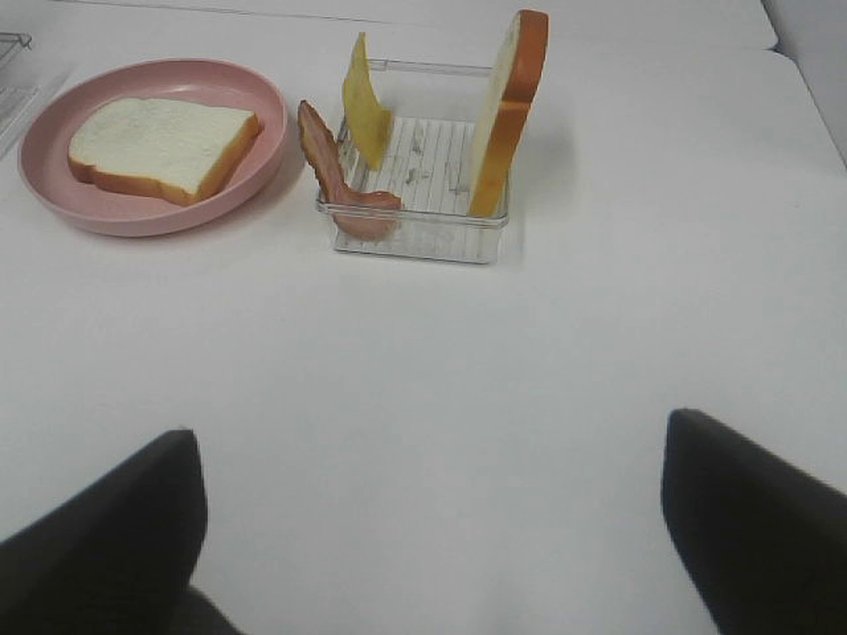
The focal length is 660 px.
In the gripper's own coordinates, how far up or down is the bacon at pixel (x=319, y=146) from its approach axis? Give it in inches. -> up 0.2
Left or right: where is the bacon at pixel (x=319, y=146) relative to the jaws? -> left
How far forward along the approach axis does the bacon at pixel (x=319, y=146) sit relative to the gripper's fingertips? Give it in inches. -> 14.0
